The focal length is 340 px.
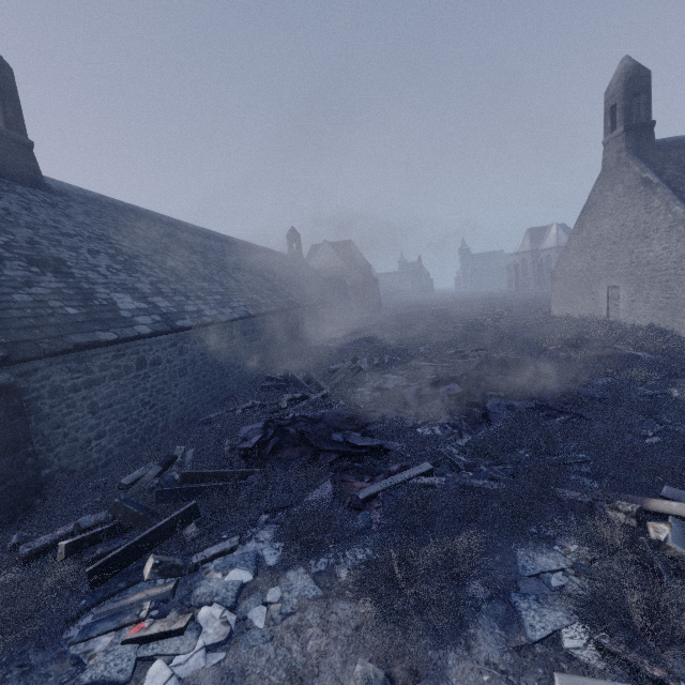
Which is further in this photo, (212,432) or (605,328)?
(605,328)

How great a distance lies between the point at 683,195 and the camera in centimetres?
1447

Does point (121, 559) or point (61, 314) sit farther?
point (61, 314)

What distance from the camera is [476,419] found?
7879 mm

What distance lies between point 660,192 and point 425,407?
606 inches

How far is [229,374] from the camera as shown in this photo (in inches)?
516

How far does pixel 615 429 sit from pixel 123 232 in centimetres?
1644

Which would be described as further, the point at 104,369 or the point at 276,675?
the point at 104,369

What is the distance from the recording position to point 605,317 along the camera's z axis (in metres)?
18.8

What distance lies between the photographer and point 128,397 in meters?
8.25

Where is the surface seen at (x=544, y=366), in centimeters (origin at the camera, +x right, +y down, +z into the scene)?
(628, 75, 1066)

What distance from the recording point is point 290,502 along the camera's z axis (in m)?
5.38

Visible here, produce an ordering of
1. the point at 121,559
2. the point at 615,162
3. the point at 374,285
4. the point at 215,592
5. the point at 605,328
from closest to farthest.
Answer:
1. the point at 215,592
2. the point at 121,559
3. the point at 605,328
4. the point at 615,162
5. the point at 374,285

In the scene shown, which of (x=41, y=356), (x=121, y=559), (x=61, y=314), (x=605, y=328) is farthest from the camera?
(x=605, y=328)

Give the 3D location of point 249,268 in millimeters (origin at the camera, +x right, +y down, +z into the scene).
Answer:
(-6297, -5060, 23297)

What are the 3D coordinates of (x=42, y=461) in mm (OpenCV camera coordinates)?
(-5424, 2156, 6188)

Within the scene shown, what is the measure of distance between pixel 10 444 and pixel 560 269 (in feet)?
92.6

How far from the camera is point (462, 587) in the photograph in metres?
3.46

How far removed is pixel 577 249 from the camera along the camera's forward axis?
21562 mm

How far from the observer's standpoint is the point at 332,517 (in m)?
4.65

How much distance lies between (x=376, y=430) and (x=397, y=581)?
12.0ft

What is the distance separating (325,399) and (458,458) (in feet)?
14.9

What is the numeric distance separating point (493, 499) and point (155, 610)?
14.0 ft
